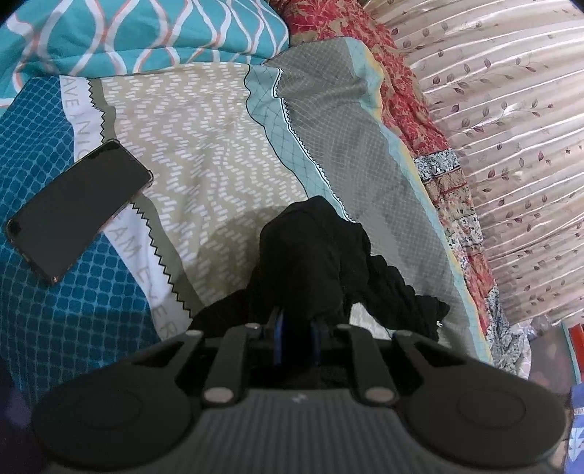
> Give me the range from the camera to the patterned bedsheet at <204, 145>. Report lengths in centimeters. Use a full sentence.
From the viewpoint of this photo, the patterned bedsheet at <204, 145> is 32.5 centimetres away.
> Tell me which of the point at <511, 329> and the point at <320, 65> is more distant from the lens. Use a full sentence.
Out of the point at <511, 329> and the point at <320, 65>, the one further from the camera is the point at <511, 329>.
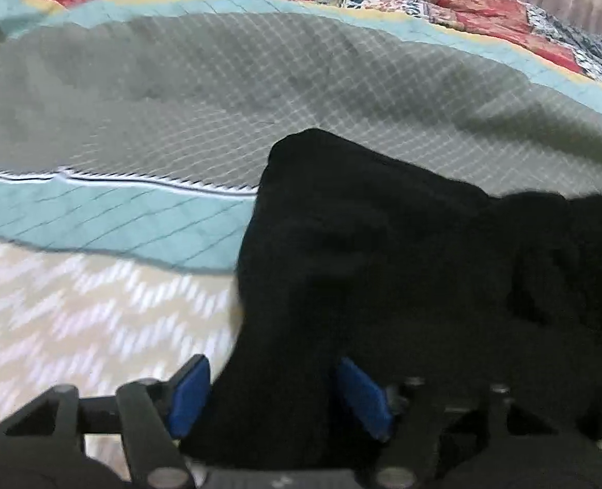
> Give me the range from the camera to the cream zigzag sheet at <13, 322>. Report lengths in centimeters. Use a full sentence.
From the viewpoint of this photo, the cream zigzag sheet at <13, 322> is 19.5 centimetres away.
> Tell me which of the point at <82, 327> and the point at <537, 185> is more distant from the lens. Use a full sentence.
Out of the point at <82, 327> and the point at <537, 185>, the one further from the camera is the point at <537, 185>.
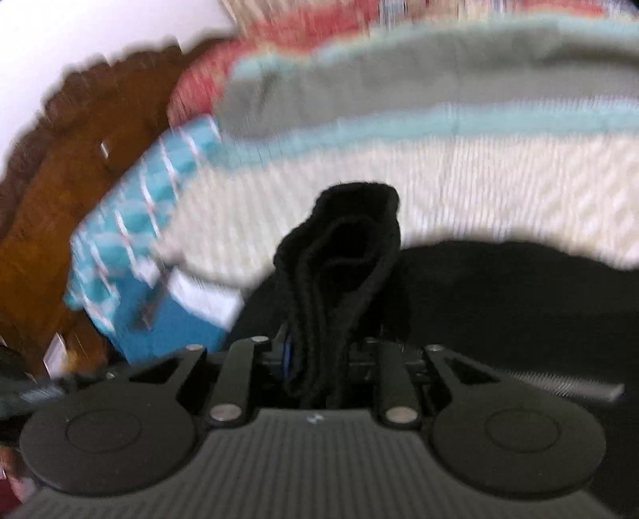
> Give me the range from the camera to the point at <528, 135>. Report lengths in centimeters. Use a full sentence.
From the viewpoint of this photo, the point at <528, 135> is 30.2 centimetres away.
> Tell me which of the bed cover at <479, 176> and the point at <282, 204> is more distant from the lens. Use a full sentence.
Out of the bed cover at <479, 176> and the point at <282, 204>, the one further from the camera is the point at <282, 204>.
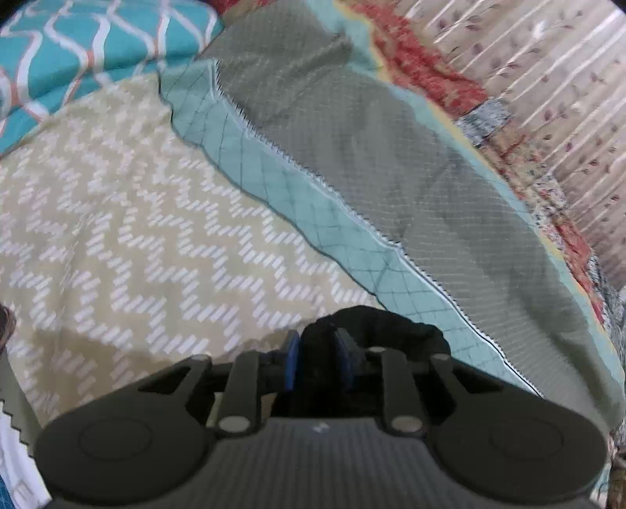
> Give me the range from the camera to the beige zigzag bedspread at <129, 219>. Report lengths in centimeters. Use a full sentence.
From the viewpoint of this photo, the beige zigzag bedspread at <129, 219> is 19.5 centimetres away.
> Tell me which of the point at <124, 249> and the point at <525, 356> is more distant from the lens. Use a full sentence.
Out of the point at <124, 249> and the point at <525, 356>, the one further from the camera is the point at <525, 356>.
